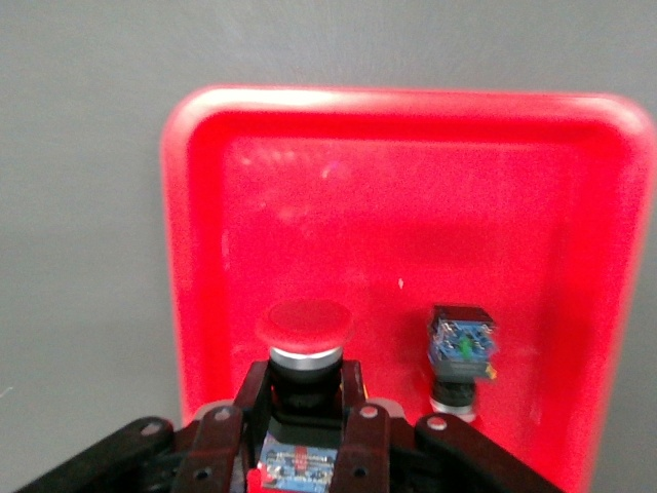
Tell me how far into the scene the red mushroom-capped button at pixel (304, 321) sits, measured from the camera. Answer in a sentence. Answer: I'd say 14.9 centimeters.
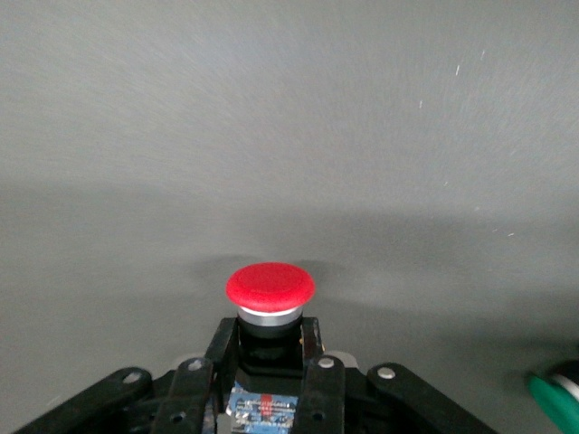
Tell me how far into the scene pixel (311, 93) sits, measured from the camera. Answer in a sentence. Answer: I'd say 18.4 centimeters.
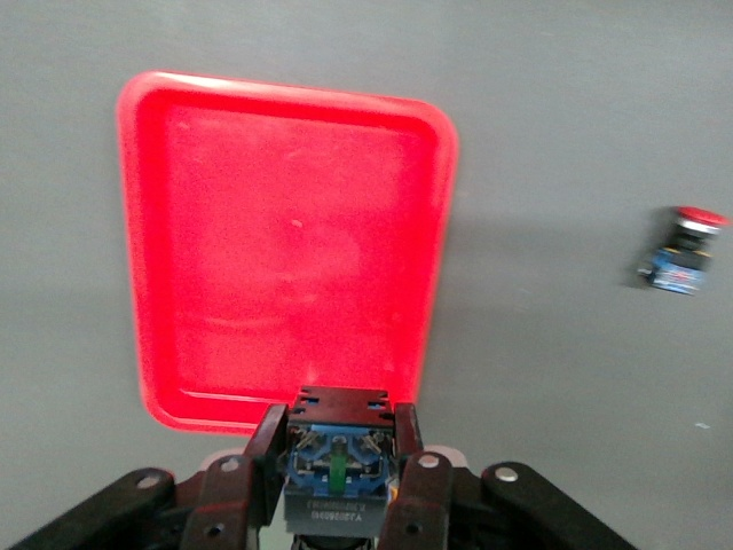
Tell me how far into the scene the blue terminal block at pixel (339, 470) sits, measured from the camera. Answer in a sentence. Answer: I'd say 12.6 centimeters.
